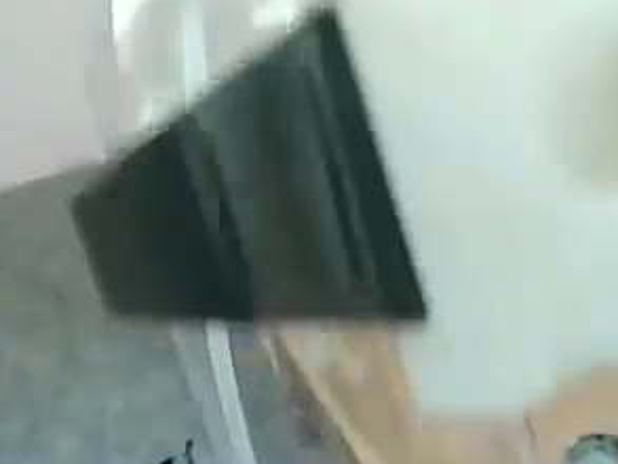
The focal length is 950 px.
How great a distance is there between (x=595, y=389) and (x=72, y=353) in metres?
0.198

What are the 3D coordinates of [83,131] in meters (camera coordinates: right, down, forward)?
(-0.115, -0.051, 0.486)

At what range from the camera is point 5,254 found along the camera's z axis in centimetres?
43.9

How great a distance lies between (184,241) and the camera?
10.4 cm

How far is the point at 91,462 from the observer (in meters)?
0.328

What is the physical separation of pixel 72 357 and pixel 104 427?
1.74 inches

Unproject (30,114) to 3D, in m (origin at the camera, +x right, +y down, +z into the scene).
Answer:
(-0.139, -0.059, 0.473)

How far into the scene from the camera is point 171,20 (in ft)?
0.394

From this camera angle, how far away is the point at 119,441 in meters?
0.335

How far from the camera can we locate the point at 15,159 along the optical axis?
1.582 feet

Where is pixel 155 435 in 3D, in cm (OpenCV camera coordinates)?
(-5.5, 7.3, 33.5)

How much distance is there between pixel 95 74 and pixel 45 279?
4.46 inches

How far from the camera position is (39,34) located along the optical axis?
0.454 meters

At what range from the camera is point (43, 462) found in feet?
1.083

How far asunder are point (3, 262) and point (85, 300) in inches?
2.20

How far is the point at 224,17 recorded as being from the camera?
0.394 feet
